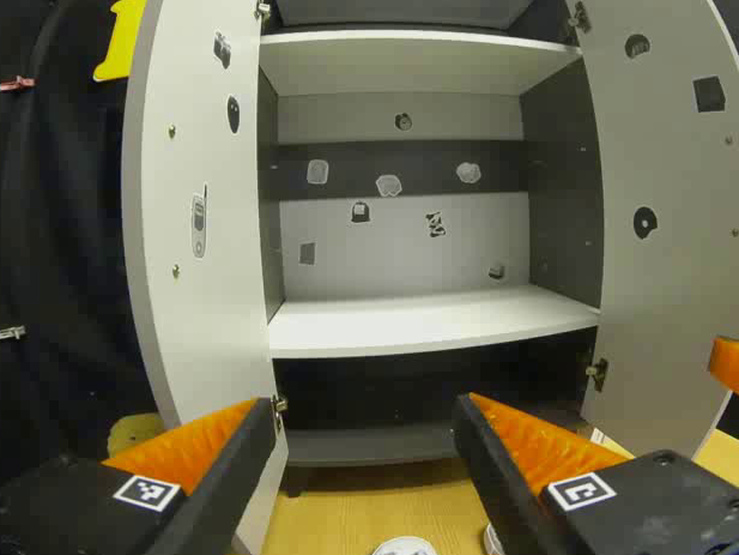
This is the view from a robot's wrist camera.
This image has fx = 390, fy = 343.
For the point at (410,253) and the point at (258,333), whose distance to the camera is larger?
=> the point at (410,253)
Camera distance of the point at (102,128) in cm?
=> 70 cm
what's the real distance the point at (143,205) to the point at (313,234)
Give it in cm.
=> 56 cm
